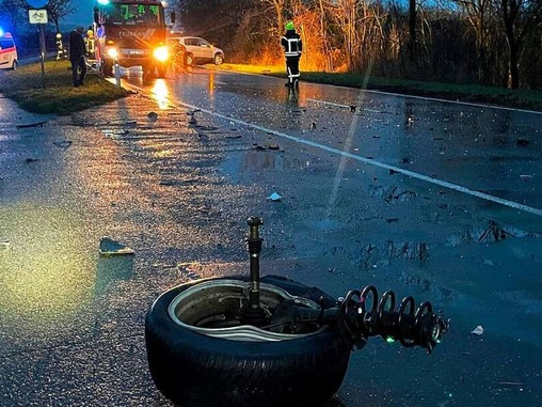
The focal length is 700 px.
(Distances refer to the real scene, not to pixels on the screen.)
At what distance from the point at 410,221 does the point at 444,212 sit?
0.53 m

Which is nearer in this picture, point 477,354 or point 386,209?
point 477,354

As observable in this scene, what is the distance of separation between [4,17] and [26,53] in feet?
27.0

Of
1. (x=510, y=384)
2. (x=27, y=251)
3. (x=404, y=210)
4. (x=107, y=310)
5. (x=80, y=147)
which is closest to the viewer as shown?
(x=510, y=384)

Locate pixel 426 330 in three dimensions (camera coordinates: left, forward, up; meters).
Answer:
(-0.67, 2.99, -0.55)

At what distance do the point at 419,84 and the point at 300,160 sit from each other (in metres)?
13.7

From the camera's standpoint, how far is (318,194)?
25.0ft

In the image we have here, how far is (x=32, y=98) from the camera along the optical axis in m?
17.9

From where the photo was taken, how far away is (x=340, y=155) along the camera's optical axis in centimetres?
1015

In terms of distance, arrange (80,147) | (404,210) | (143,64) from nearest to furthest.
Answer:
(404,210) < (80,147) < (143,64)

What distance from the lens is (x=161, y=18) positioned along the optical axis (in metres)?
28.3

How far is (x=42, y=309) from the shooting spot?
4.38 m

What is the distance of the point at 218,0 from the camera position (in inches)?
2024

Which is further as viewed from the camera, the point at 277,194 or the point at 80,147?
the point at 80,147

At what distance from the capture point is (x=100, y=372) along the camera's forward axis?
3.56m

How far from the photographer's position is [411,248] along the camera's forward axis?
5.64m

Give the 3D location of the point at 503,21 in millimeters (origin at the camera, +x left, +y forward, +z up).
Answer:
(-7959, 23859, 6221)

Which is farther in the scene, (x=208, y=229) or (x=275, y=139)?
(x=275, y=139)

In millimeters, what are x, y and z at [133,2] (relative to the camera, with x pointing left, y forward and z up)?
(5483, 27843, 8022)

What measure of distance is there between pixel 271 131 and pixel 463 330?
8906 mm

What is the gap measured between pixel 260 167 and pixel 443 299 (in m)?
5.04

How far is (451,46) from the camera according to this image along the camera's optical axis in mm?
25472

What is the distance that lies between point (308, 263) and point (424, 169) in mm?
4249
